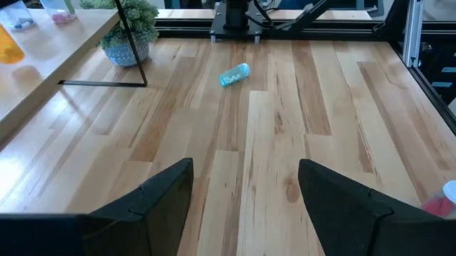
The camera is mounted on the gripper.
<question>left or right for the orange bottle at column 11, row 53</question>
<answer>left</answer>
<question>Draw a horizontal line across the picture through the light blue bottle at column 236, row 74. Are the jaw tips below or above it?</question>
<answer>Below</answer>
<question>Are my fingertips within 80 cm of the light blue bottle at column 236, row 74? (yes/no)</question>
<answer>Yes</answer>
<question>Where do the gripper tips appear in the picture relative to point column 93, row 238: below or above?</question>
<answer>Above</answer>
